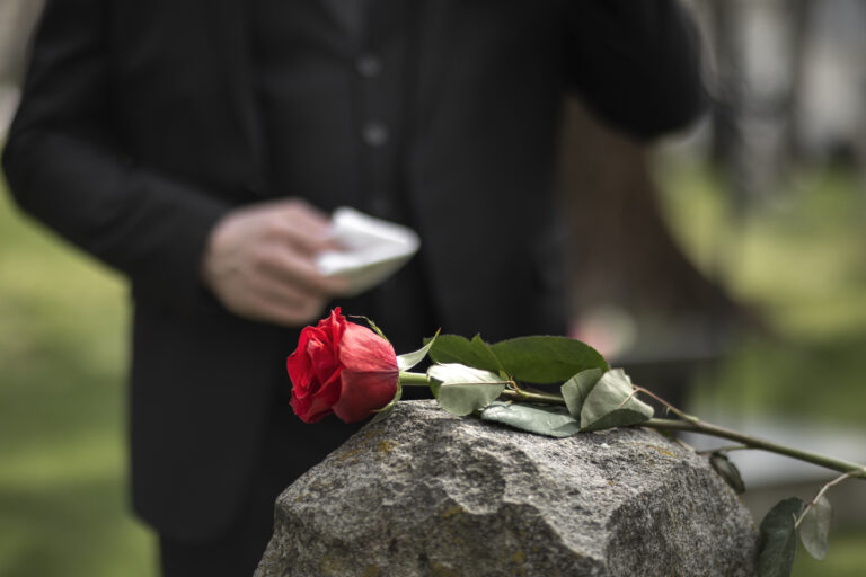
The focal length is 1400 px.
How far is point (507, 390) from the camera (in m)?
0.793
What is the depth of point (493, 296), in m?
1.186
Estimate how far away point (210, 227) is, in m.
1.103
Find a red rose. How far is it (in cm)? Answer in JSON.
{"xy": [341, 371], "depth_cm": 74.9}
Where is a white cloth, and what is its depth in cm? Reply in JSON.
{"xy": [367, 249], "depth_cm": 105.8}
